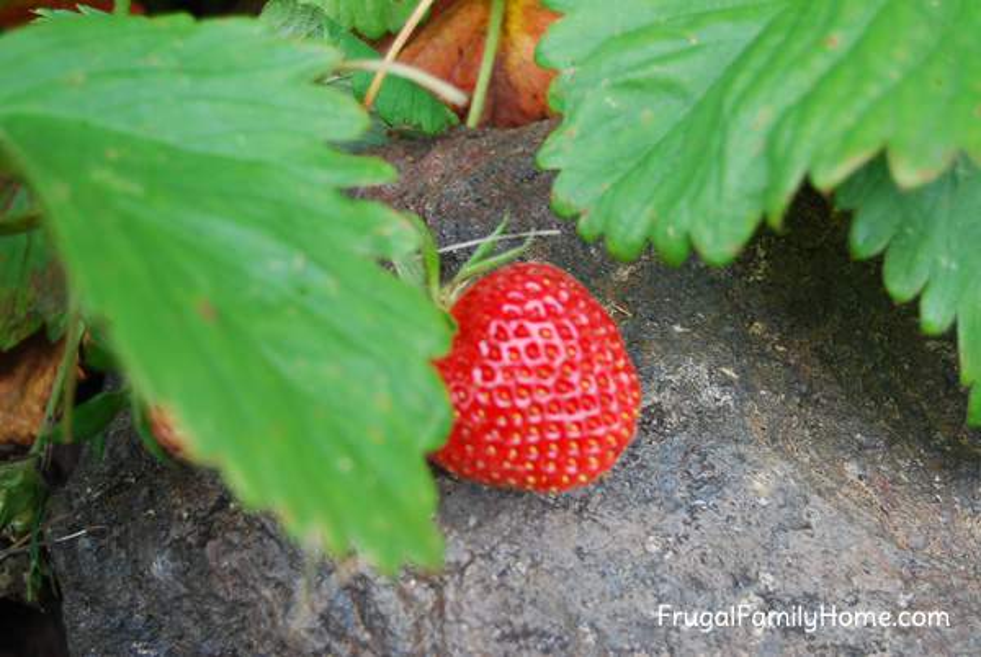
Find the real distance, not the image one, between the green leaf at (90,417) and point (685,425). Measure in millimeters.
Answer: A straight line from the green leaf at (90,417) to point (685,425) would be 95 millimetres long.
How far into the scene is the ripe red strawberry at (537,383), counting from the camera? Measure in millimeters.
Answer: The ripe red strawberry at (537,383) has a depth from the camera of 246 millimetres.
Of the two, point (187,254) and point (630,306), which is closest to the camera?
Answer: Looking at point (187,254) and point (630,306), what sits nearer the lens is point (187,254).
How much distance lies between the plant stem at (62,383) and the ripe red strawberry at (537,383), point to point? Measure in millimeters.
Answer: The distance separating the plant stem at (62,383) and the ripe red strawberry at (537,383) is roughly 92 millimetres.
